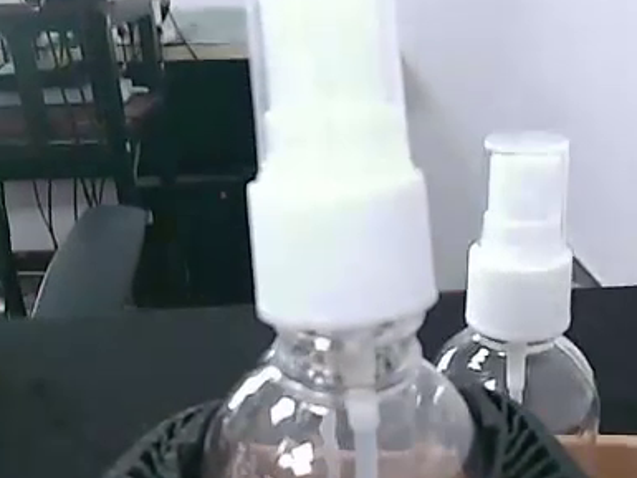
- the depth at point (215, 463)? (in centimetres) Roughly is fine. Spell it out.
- eleven centimetres
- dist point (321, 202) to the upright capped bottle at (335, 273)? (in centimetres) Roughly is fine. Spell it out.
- one centimetre
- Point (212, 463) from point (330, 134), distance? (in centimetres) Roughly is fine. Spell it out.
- five centimetres
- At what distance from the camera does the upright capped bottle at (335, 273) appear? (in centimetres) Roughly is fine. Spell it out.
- nine centimetres
